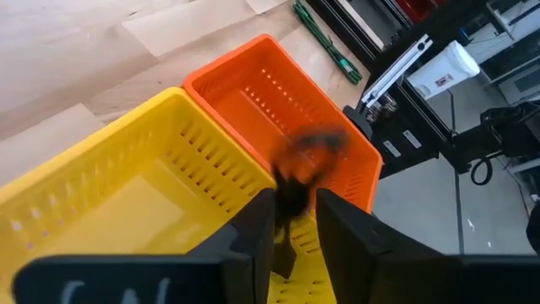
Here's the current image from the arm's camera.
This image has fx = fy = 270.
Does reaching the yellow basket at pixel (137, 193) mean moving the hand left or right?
left
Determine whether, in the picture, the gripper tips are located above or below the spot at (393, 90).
below
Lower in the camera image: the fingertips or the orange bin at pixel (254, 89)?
the fingertips
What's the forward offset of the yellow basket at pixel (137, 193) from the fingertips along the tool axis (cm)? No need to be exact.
6
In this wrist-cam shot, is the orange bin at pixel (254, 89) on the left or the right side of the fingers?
left
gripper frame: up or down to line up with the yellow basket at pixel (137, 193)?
down
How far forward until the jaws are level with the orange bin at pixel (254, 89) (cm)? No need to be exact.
18
